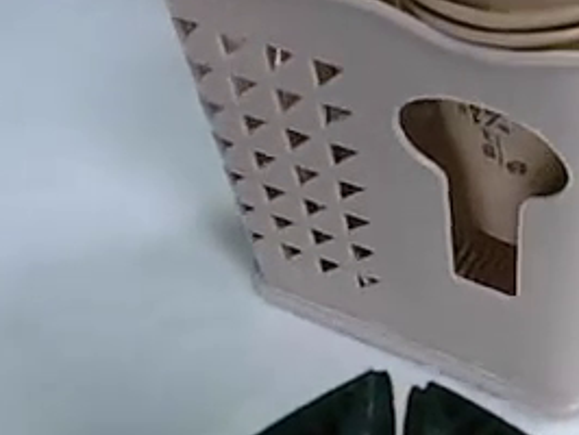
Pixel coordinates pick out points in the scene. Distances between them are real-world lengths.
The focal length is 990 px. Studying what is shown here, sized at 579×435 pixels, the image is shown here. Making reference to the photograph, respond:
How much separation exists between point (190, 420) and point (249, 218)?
0.249ft

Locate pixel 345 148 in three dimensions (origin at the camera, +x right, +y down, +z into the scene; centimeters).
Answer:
(1.6, -2.0, 28.6)

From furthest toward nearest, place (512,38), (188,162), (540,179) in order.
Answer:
(188,162) → (540,179) → (512,38)

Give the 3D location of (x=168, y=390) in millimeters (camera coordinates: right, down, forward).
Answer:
(-43, 63, 365)

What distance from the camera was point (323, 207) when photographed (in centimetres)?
31.3

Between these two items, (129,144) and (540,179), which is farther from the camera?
(129,144)

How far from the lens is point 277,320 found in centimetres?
37.5

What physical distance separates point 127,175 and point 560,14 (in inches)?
10.58

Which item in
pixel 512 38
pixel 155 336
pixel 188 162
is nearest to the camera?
pixel 512 38

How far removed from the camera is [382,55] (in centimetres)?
24.4

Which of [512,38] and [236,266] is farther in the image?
[236,266]

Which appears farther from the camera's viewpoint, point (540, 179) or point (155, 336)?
point (155, 336)

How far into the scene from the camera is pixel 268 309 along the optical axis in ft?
1.25

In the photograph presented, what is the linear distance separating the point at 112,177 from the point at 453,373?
0.617 feet

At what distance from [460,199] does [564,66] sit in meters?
0.08

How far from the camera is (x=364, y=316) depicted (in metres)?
0.35

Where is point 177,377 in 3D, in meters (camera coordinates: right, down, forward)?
(-0.040, 0.058, 0.368)

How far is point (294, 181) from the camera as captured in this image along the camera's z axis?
1.008ft

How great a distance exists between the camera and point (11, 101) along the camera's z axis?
0.50 metres

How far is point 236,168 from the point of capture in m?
0.32

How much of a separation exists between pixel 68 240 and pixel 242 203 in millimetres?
122

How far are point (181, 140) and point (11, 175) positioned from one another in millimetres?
76

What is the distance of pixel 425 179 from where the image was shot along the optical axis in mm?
272
